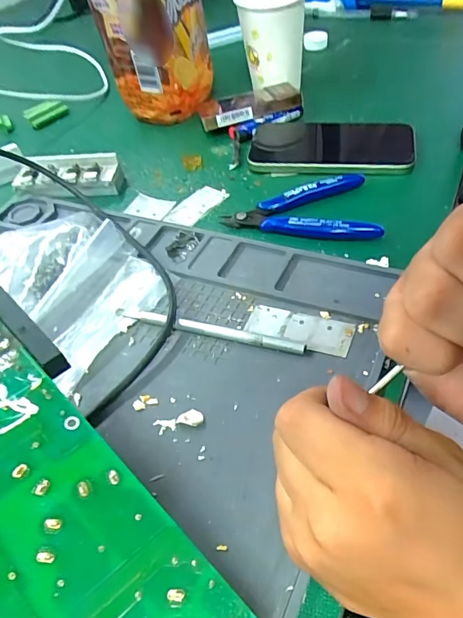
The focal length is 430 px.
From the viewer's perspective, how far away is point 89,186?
423 millimetres

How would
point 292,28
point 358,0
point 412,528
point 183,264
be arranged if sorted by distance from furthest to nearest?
1. point 358,0
2. point 292,28
3. point 183,264
4. point 412,528

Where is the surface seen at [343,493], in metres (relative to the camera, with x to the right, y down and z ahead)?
(0.038, 0.062, 0.132)

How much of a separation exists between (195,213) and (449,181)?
0.264 metres

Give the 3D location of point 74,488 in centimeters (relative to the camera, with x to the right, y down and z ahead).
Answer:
(-6.1, 7.3, 17.0)

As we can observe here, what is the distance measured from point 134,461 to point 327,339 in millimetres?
135

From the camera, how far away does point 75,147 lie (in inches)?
20.17

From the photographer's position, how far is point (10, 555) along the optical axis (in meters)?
0.156

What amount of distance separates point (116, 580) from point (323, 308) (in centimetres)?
19.7

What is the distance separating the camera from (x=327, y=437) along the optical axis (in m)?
0.140

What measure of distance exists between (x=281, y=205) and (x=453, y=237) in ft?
0.815

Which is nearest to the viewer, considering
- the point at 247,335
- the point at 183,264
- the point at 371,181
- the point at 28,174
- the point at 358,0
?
the point at 247,335

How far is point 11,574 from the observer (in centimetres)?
15.2

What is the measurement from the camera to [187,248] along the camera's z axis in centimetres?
35.3

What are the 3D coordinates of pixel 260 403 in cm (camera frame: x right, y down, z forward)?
(1.8, 5.6, 24.3)

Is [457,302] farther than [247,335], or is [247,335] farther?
[247,335]

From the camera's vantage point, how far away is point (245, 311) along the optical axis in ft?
0.977

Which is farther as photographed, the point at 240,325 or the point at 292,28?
the point at 292,28

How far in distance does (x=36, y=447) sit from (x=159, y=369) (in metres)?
0.101

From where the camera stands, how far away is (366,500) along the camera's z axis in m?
0.127

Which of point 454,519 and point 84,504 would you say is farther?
point 84,504

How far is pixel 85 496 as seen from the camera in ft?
0.553

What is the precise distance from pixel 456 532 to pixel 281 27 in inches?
19.04
